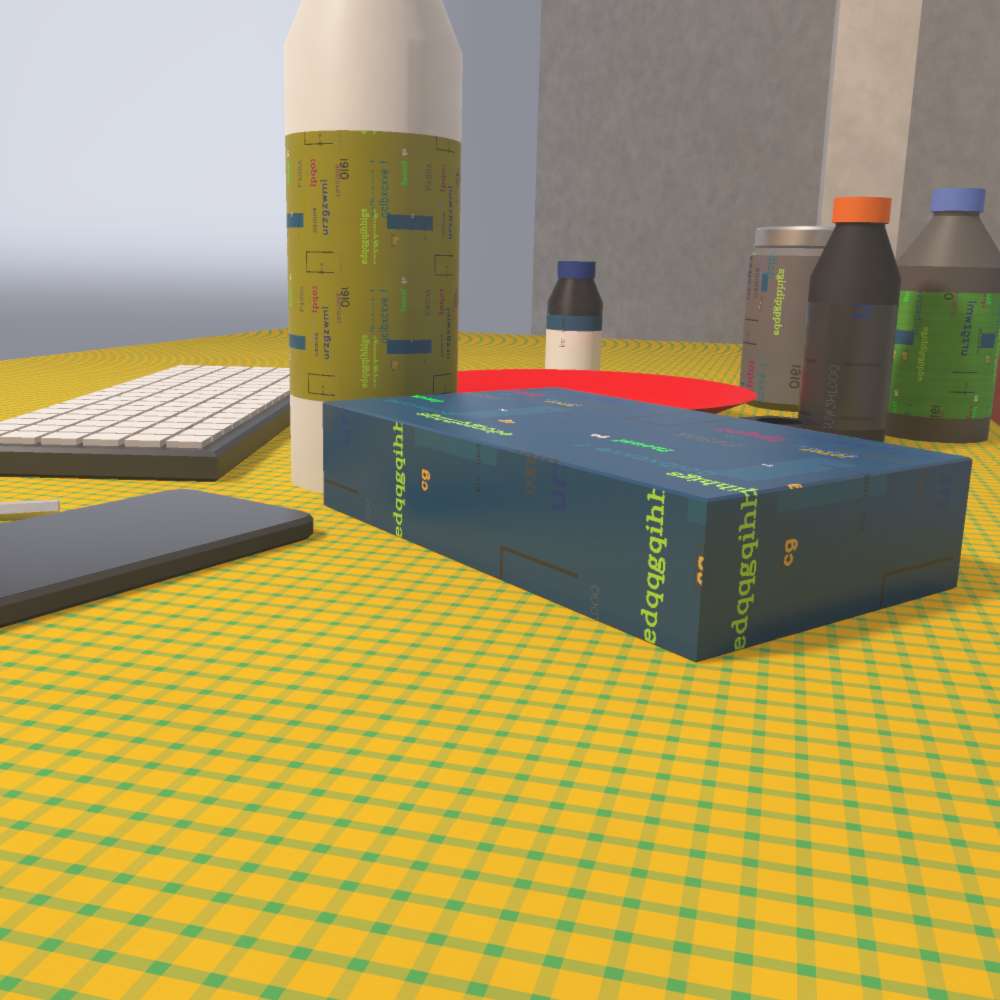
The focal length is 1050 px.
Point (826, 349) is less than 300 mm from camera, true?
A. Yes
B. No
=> B. No
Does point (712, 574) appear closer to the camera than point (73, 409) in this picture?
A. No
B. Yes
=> B. Yes
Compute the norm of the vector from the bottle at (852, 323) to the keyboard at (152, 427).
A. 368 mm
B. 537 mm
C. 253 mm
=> A. 368 mm
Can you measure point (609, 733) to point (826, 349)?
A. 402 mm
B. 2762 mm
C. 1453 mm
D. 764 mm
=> A. 402 mm
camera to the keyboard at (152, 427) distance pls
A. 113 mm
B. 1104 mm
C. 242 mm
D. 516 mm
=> D. 516 mm
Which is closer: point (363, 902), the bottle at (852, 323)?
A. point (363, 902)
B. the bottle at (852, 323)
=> A. point (363, 902)
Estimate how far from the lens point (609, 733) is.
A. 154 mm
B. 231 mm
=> B. 231 mm
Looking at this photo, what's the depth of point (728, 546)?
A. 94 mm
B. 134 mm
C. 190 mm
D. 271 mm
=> D. 271 mm
